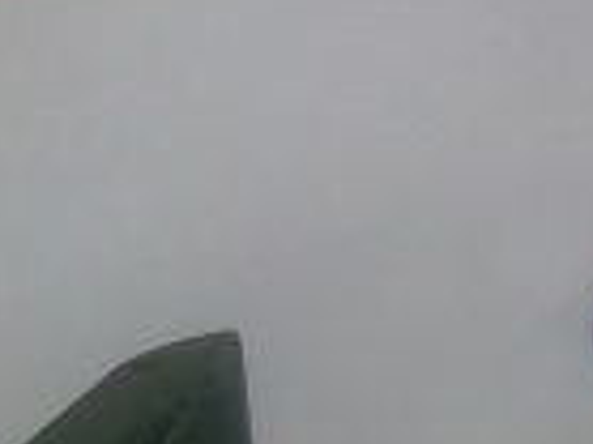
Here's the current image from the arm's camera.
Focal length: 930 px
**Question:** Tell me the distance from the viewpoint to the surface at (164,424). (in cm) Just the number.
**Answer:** 8.1

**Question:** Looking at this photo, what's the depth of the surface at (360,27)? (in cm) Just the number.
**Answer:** 28.0

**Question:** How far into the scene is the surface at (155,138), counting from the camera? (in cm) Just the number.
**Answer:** 25.1

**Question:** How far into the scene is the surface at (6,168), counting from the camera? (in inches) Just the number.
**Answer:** 9.7

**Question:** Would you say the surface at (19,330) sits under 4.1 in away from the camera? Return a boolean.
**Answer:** False

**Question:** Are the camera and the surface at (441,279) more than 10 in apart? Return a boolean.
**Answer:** False

